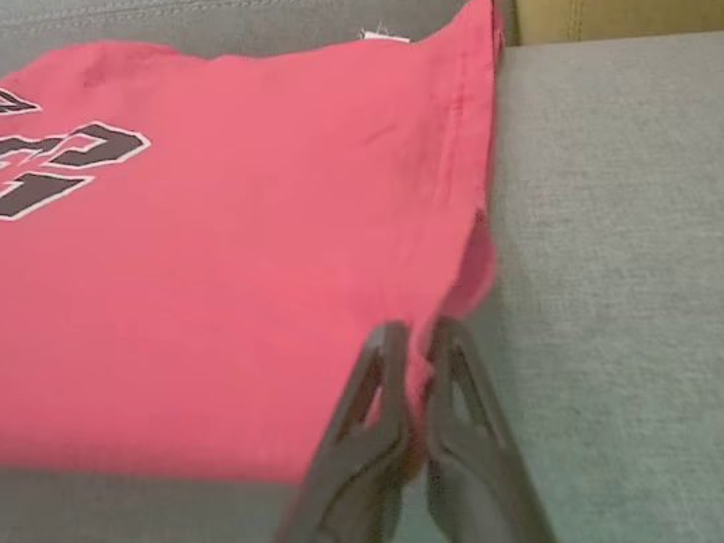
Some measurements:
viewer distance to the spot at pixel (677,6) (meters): 0.381
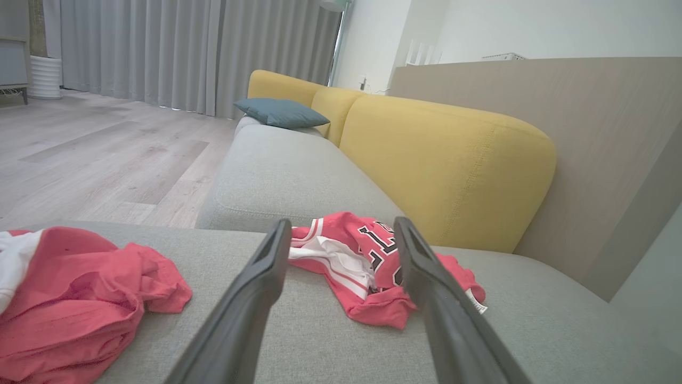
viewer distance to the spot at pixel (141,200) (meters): 1.115
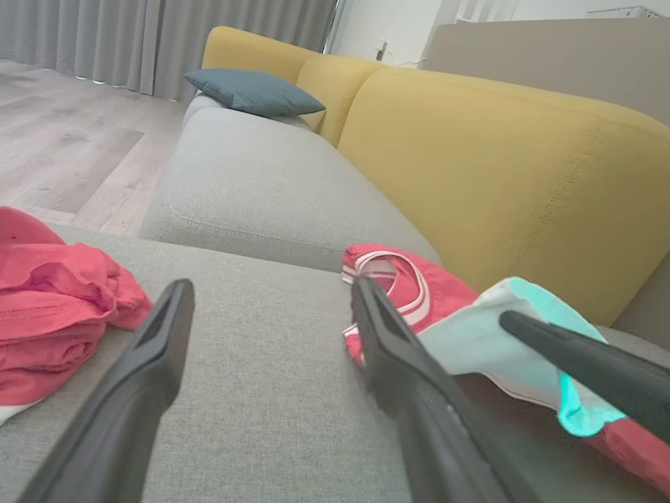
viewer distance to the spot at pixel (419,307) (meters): 0.391
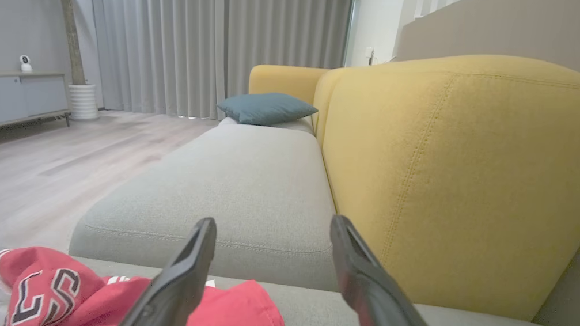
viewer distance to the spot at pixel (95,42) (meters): 3.454
